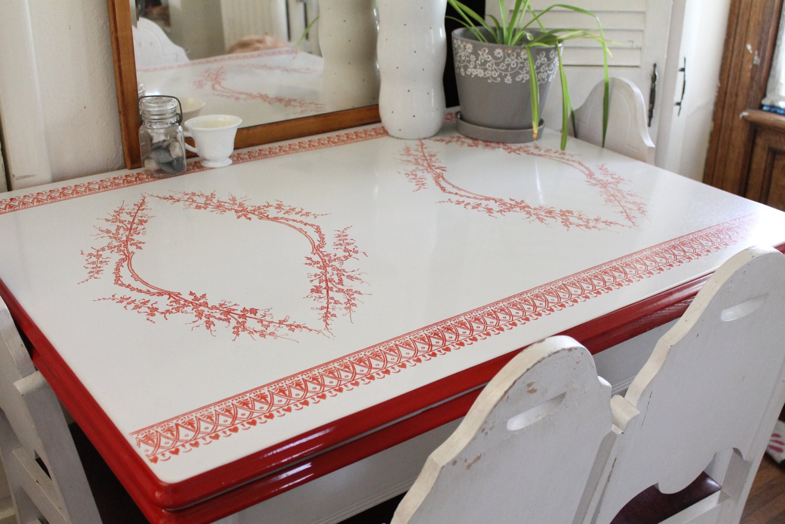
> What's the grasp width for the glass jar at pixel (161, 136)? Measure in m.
0.06
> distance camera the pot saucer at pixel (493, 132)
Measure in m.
1.61
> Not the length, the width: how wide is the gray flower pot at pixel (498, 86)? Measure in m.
0.17
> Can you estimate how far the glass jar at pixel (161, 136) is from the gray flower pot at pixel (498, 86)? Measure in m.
0.49
